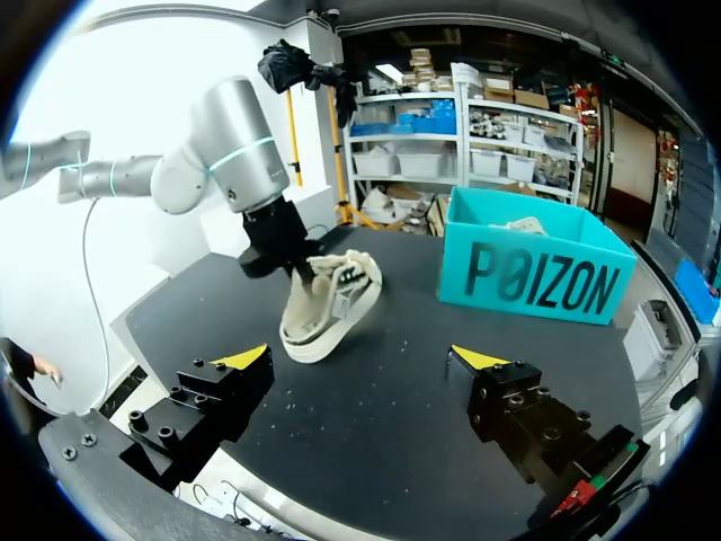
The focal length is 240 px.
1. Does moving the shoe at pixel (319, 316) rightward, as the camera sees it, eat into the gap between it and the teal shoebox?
yes
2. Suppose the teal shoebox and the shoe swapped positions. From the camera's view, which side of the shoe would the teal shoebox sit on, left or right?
left
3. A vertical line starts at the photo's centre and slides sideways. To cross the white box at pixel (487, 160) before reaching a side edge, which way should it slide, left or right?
right
